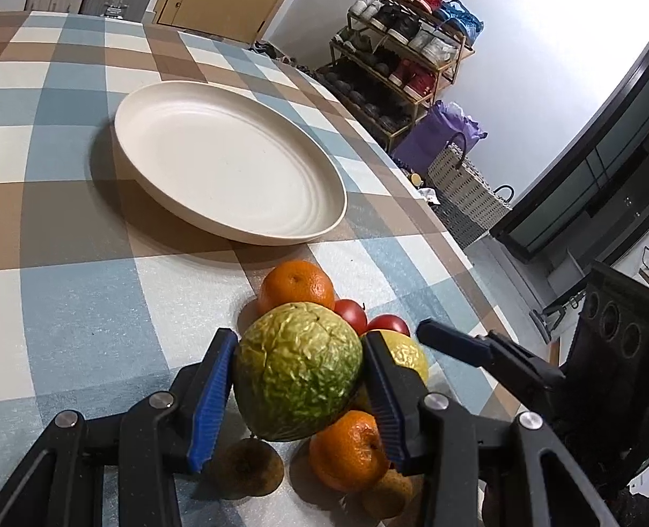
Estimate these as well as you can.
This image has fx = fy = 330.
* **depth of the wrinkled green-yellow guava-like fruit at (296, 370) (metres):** 0.09
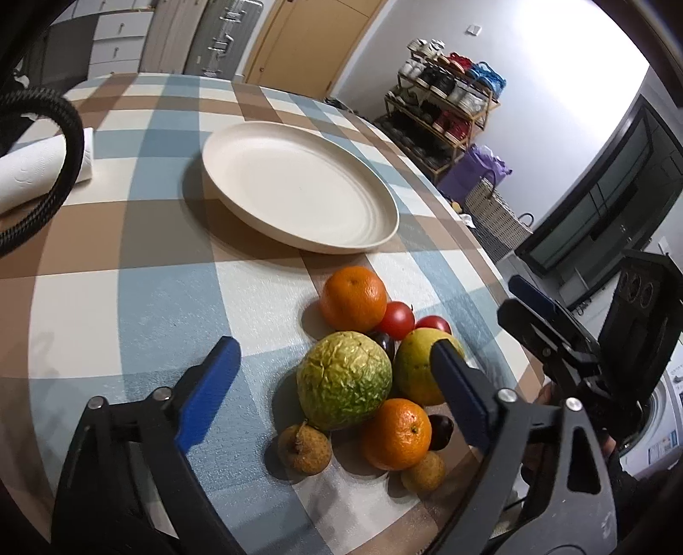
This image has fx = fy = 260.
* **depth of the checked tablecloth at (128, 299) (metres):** 0.11
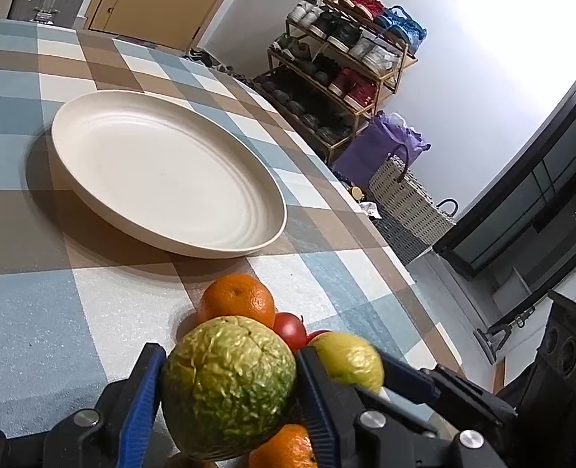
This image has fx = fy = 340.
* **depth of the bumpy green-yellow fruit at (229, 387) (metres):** 0.09
